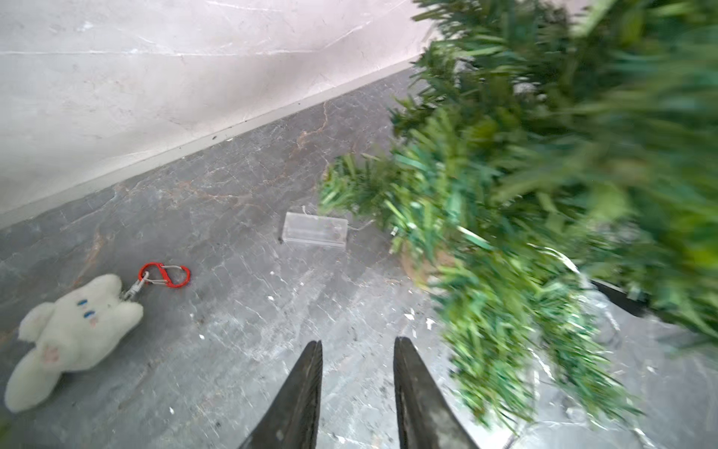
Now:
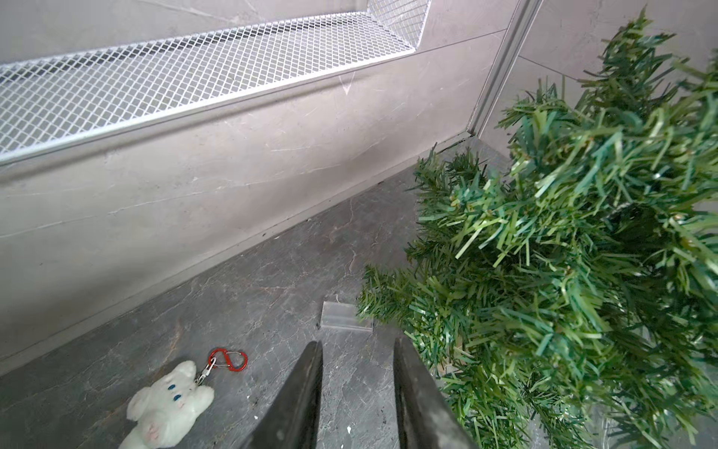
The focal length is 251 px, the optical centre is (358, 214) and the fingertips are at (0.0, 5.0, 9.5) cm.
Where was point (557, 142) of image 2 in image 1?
out of view
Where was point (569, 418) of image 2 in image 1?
[573, 328]
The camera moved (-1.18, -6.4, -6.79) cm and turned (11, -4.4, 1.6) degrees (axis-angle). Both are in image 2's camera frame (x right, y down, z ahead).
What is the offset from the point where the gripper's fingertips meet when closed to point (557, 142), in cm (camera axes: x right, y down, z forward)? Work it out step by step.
Same point in image 1: out of view, so can't triangulate
Depth ≈ 11.8 cm
Right of the camera ≈ 9.4 cm
Down from the camera ≈ -3.2 cm
From the fingertips = (right, down, depth) - fingertips = (9.4, -3.2, 11.8) - (0.0, 5.0, 9.5) = (9.4, -8.2, 2.3) cm
Between the fingers? no
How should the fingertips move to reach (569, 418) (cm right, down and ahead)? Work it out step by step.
Same point in image 1: (573, 328)
Lens distortion: small
With the camera's turn undone = (573, 328) rotated by (-11, 4.4, -1.6) degrees = (643, 397)
Shift in x = 643 - 569 = 74 px
Pixels from centre = 643 - 358 = 285 px
Depth = (focal length * move right - pixels from centre * move ahead) / shift = (251 * (-1.18) - 285 * (-6.79)) / 74 = (-296.18 - (-1935.15)) / 74 = 1638.97 / 74 = 22.1 cm
Right of the camera ≈ 18.6 cm
Down from the camera ≈ 16.9 cm
From the fingertips = (right, down, depth) - fingertips = (18.6, 16.9, 22.1) - (0.0, 5.0, 9.5) = (18.6, 11.9, 12.6) cm
Between the fingers? no
